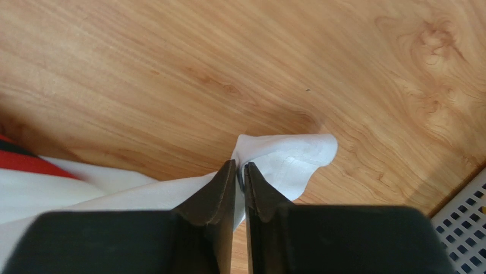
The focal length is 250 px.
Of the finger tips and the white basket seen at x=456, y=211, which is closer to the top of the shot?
the finger tips
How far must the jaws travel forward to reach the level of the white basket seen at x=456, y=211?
2.1 cm
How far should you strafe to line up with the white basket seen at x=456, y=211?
23.2 cm to the right
